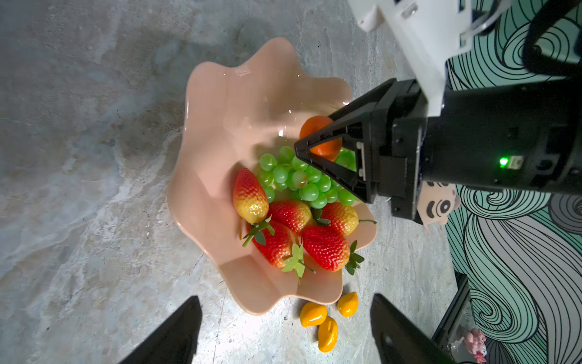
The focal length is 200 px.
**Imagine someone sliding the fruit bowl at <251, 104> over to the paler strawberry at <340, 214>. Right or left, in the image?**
right

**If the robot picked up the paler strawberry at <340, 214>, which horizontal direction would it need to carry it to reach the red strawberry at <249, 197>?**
left

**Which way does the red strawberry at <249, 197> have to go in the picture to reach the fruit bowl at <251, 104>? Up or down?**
up

